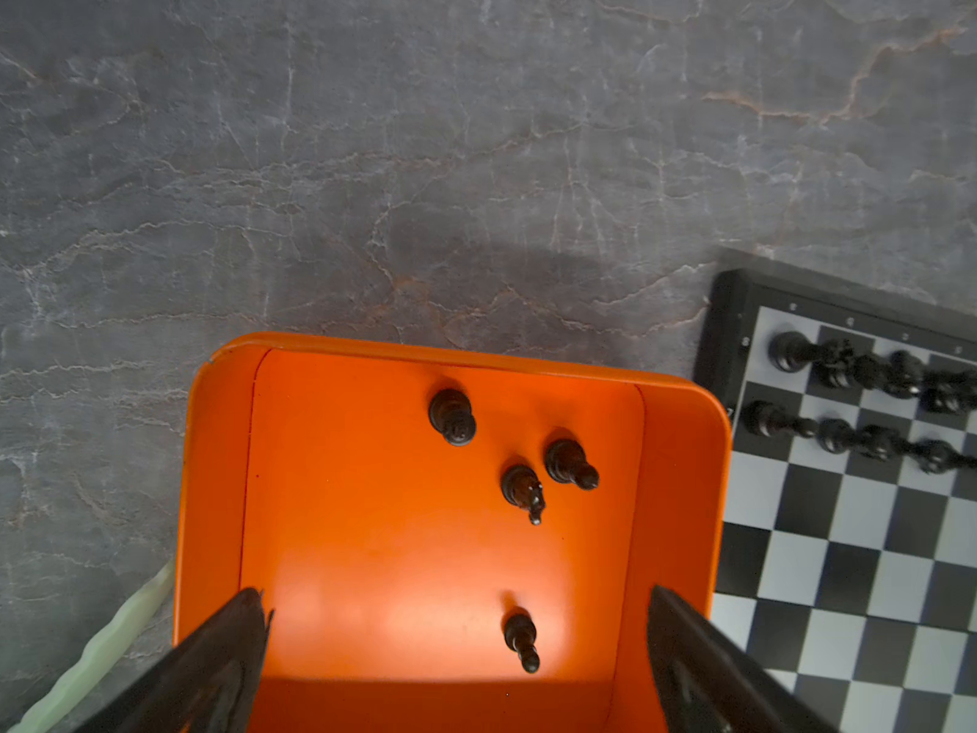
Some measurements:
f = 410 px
Does a leftward nudge carry the orange tray at pixel 337,510 toward the centre or away from the centre of the image?

away from the centre

Should a hand pushing the black pawn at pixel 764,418 toward the gripper rest on its right side, camera's view?

yes

